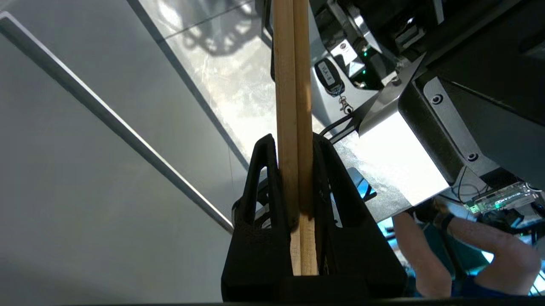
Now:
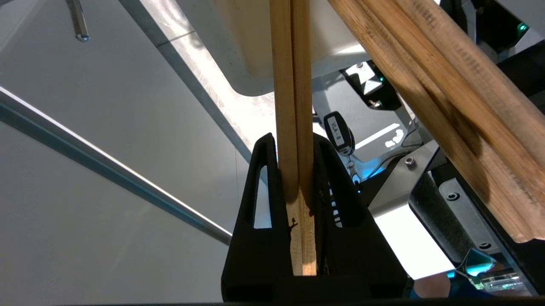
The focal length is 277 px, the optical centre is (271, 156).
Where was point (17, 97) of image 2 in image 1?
[29, 39]
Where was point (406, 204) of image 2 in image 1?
[396, 110]
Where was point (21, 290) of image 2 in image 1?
[29, 198]
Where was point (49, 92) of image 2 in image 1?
[57, 44]
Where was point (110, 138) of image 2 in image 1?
[112, 98]
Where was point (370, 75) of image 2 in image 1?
[353, 57]
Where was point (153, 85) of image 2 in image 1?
[151, 69]
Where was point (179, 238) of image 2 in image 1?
[178, 205]
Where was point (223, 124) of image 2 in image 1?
[216, 124]
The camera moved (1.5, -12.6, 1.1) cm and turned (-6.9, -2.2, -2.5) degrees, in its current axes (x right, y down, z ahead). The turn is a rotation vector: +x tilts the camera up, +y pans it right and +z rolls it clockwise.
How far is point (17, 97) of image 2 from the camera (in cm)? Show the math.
Match in image 1: (29, 39)
Lens distortion: small
With the camera's turn undone = (29, 39) rotated by (6.9, 2.2, 2.5) degrees = (39, -9)
Disparity in y = -9 - 97 = -106 px
Pixels from centre = -9 - 156 = -165 px
Depth = (focal length · move down - pixels from centre · move ahead) / disparity = (277 · (-12.6) - (-165) · 1.1) / (-106) = (-3490.2 - (-181.5)) / (-106) = -3308.7 / (-106) = 31.2 cm
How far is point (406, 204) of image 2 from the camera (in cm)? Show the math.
Match in image 1: (396, 110)
Lens distortion: small
With the camera's turn undone = (396, 110) rotated by (6.9, 2.2, 2.5) degrees = (415, 80)
Disparity in y = 80 - 204 = -124 px
Pixels from centre = 80 - 156 = -76 px
Depth = (focal length · move down - pixels from centre · move ahead) / disparity = (277 · (-12.6) - (-76) · 1.1) / (-124) = (-3490.2 - (-83.6)) / (-124) = -3406.6 / (-124) = 27.5 cm
